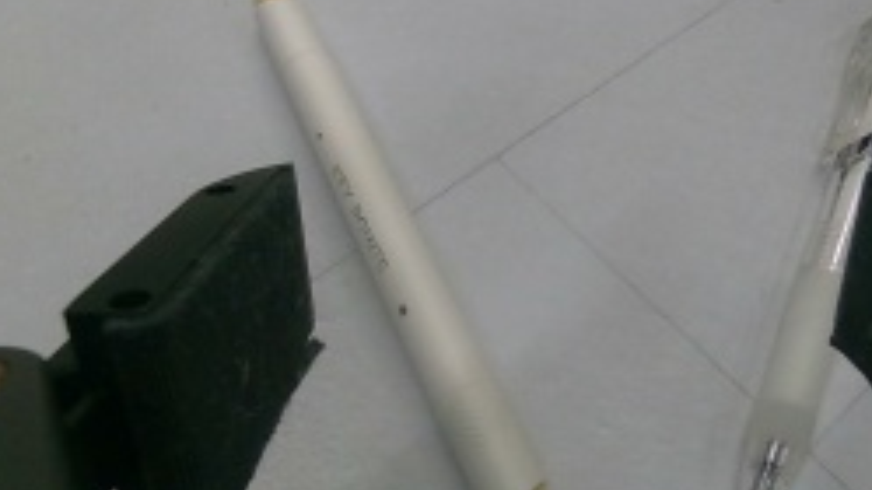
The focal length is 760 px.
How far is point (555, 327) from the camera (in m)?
0.158
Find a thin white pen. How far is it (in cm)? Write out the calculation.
Pixel: (471, 411)
Edge pixels: (375, 280), (429, 255)
Span in pixels = √((429 - 375)² + (280 - 255)²) = 60 px
Physical span ≈ 1.2 cm
Depth = focal length · physical span / span in pixels = 760 · 1.2 / 60 = 15.2 cm
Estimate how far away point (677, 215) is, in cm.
17.2
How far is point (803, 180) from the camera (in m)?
0.178
